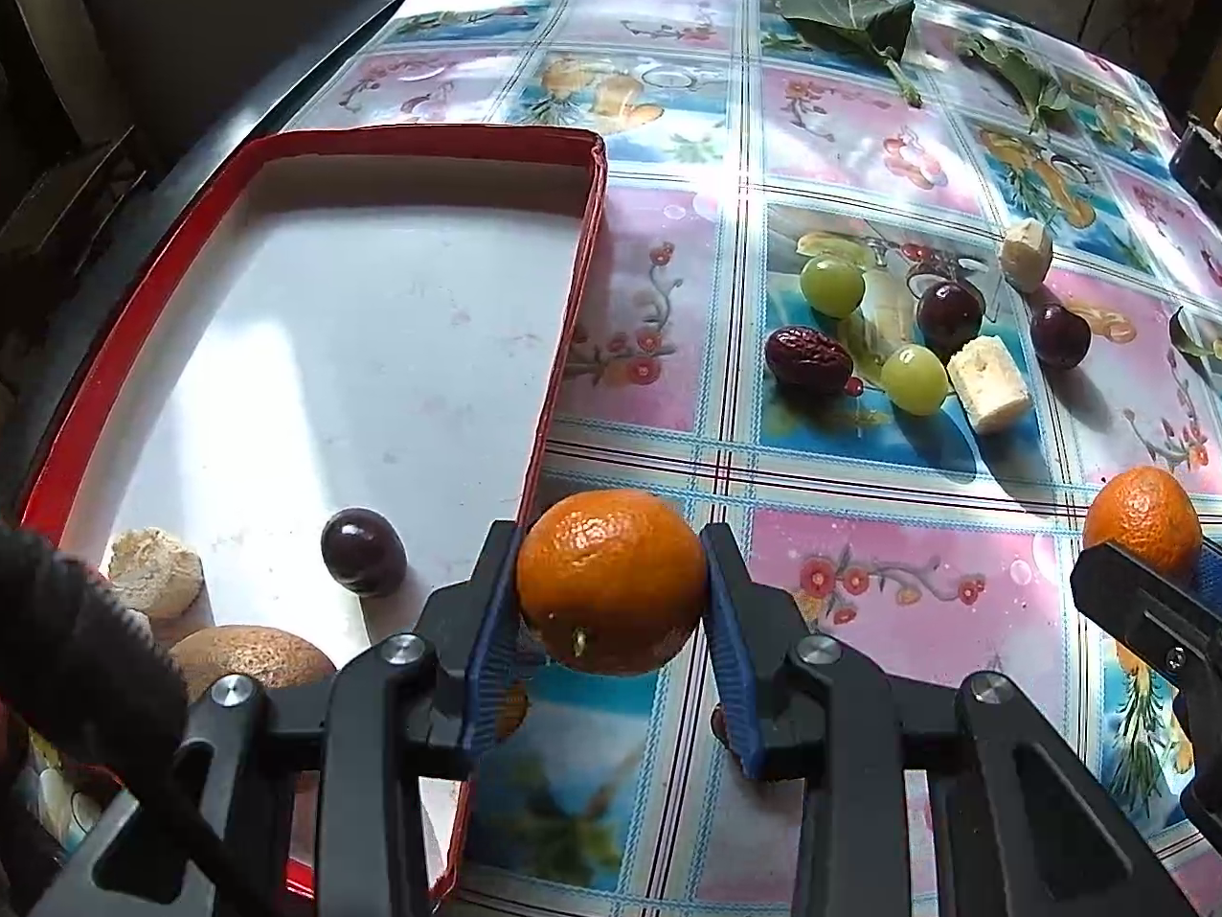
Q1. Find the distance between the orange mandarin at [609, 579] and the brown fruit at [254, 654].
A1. 10.0 cm

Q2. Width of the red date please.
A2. 2.2 cm

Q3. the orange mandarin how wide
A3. 3.4 cm

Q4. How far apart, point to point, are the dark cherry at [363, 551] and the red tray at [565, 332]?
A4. 8.9 cm

